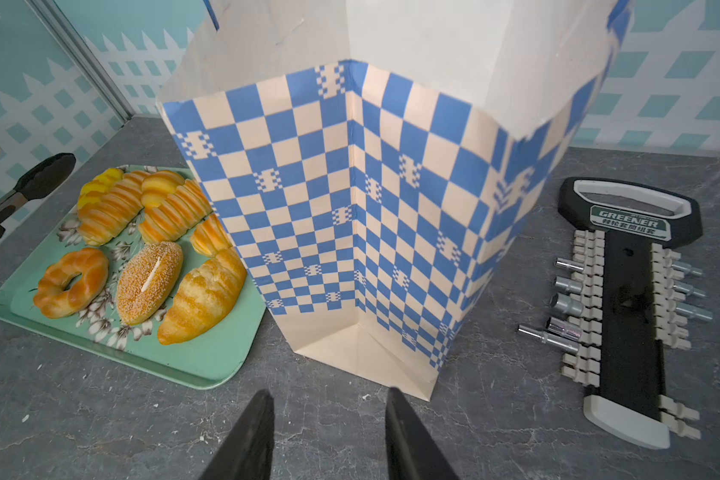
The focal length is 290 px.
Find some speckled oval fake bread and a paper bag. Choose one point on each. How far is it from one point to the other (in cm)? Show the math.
Speckled oval fake bread: pixel (209, 289), depth ≈ 34.6 cm
Paper bag: pixel (372, 129), depth ≈ 12.0 cm
Difference in the image plane ≈ 18.8 cm
Depth difference = 34.6 - 12.0 = 22.6 cm
Total distance = √(difference in the image plane² + depth difference²) = √(18.8² + 22.6²) = 29.4 cm
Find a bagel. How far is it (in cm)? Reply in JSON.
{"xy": [58, 302], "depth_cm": 40.3}
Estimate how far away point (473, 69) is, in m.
0.085
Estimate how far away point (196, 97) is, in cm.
10.5
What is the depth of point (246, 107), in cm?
11.1
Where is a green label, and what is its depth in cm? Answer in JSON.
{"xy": [611, 218], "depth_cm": 33.6}
